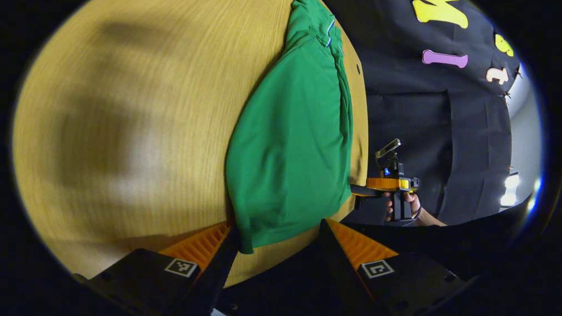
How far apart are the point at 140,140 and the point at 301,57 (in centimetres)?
20.0

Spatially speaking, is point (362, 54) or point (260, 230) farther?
point (362, 54)

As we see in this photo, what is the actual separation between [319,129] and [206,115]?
15.9 centimetres

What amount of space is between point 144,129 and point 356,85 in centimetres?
60.8

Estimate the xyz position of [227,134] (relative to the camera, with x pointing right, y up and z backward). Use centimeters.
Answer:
(-4.4, 2.2, -14.1)

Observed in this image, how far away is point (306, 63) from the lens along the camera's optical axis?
19.9cm

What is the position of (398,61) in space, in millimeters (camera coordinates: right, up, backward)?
(549, 509, -581)

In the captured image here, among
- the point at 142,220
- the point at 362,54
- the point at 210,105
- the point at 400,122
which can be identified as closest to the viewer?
the point at 142,220

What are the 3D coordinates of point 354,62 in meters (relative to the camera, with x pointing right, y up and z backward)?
(0.276, 0.408, -0.539)

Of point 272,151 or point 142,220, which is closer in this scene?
point 142,220

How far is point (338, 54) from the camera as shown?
0.285m

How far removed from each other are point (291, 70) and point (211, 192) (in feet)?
0.526

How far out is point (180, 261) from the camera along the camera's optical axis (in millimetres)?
70

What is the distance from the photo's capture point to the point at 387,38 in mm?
449

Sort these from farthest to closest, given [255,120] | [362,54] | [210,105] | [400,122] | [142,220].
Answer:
1. [400,122]
2. [362,54]
3. [255,120]
4. [210,105]
5. [142,220]

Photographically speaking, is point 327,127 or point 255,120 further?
point 327,127

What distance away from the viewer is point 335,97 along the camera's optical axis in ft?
0.905

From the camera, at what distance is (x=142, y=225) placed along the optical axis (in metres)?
0.084

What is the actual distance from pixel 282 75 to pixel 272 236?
0.196 metres

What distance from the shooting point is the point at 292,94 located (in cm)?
17.6

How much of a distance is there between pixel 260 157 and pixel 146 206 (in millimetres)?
109

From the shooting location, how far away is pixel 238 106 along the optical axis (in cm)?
14.7

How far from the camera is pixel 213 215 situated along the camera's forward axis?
5.22 inches
